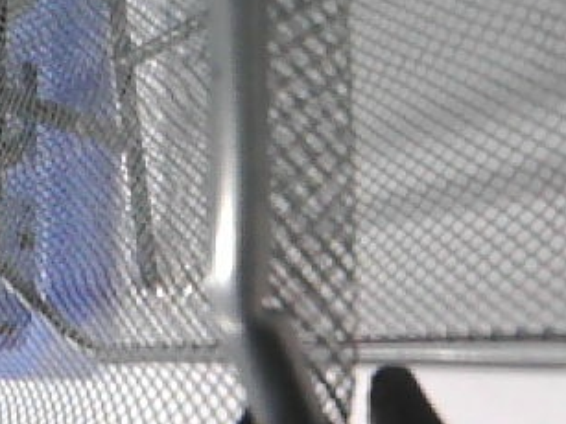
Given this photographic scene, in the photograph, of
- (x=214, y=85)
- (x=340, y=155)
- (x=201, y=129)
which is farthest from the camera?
(x=201, y=129)

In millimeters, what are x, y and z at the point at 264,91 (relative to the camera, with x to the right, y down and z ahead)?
(-1, -8, 57)

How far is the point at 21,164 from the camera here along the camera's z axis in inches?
9.60

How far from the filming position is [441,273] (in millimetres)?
233

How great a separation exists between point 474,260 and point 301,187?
0.162 meters

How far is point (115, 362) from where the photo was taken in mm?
222

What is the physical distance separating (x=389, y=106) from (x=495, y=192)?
0.137 feet

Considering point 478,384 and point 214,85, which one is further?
point 478,384

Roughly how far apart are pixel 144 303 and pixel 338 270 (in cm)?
14.5

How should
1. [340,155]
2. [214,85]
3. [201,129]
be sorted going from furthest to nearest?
[201,129]
[340,155]
[214,85]

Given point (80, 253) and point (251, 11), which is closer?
point (251, 11)

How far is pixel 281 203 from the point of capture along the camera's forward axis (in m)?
0.065

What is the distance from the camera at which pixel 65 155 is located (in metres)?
0.234

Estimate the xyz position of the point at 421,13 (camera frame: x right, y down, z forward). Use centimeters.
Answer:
(3.6, -5.1, 23.1)

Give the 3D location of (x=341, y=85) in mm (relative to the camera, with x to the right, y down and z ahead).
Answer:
(5, -11, 79)

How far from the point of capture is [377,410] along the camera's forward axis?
102 millimetres

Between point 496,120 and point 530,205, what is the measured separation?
22mm

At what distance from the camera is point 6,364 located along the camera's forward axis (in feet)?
0.835

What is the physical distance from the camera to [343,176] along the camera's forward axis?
79mm

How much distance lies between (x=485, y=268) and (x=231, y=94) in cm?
17.5

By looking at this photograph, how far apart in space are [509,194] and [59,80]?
117 mm

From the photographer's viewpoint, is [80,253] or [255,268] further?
[80,253]

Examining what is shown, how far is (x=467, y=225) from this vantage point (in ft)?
0.741
